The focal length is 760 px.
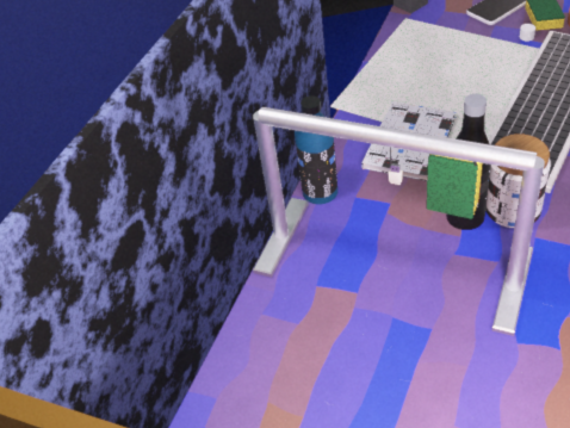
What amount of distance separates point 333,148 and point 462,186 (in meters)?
0.266

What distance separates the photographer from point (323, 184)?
121.0 cm

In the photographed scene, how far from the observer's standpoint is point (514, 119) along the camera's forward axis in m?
1.309

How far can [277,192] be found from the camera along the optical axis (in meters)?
1.111

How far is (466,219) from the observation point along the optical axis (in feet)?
3.778

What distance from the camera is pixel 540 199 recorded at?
3.690 feet

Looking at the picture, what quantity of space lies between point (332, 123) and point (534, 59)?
640mm

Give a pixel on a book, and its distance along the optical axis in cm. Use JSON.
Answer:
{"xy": [413, 123], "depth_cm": 133.7}

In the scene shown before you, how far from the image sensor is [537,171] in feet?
2.941

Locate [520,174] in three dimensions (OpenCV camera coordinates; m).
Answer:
(0.339, -0.057, 1.077)

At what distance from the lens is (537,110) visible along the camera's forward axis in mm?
1320

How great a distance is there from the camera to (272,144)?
1049mm

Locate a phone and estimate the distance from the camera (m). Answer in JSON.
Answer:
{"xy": [500, 4], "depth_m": 1.582}

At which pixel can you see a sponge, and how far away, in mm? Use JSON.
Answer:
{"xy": [452, 185], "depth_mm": 979}

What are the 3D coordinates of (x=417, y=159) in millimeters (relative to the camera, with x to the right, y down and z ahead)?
(225, -93, 1272)
